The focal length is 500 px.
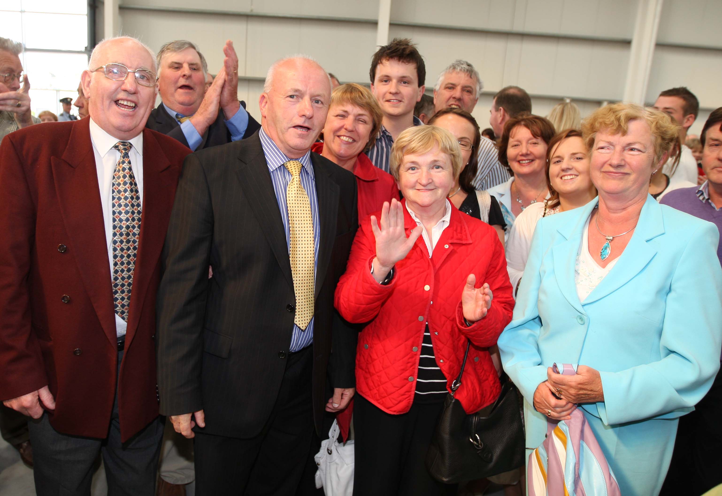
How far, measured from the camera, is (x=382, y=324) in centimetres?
201

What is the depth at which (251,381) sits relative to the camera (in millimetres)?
1828

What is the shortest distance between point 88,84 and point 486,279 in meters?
1.71

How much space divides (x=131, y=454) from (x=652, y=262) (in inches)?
81.8

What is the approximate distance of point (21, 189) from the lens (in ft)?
5.50

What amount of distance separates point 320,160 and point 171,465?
184 centimetres

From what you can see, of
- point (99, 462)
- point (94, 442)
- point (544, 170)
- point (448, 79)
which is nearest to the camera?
point (94, 442)

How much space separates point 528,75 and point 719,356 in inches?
392

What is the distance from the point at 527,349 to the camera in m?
1.92

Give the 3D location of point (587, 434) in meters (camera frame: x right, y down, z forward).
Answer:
(0.76, 0.63, 1.67)

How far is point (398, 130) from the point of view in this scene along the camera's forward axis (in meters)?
3.21

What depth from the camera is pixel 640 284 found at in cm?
166

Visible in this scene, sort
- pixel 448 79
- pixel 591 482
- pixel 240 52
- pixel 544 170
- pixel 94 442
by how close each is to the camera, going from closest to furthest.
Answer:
pixel 591 482, pixel 94 442, pixel 544 170, pixel 448 79, pixel 240 52

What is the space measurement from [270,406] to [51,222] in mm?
1007

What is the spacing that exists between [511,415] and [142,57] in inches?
78.9

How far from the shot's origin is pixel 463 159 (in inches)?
107

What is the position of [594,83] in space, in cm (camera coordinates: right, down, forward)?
(496, -348, 1054)

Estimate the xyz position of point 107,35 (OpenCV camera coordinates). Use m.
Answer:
(-4.89, -4.09, 9.57)

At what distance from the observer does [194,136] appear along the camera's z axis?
264cm

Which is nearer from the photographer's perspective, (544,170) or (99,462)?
(99,462)

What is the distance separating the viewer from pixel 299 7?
32.7ft

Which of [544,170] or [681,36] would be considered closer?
[544,170]
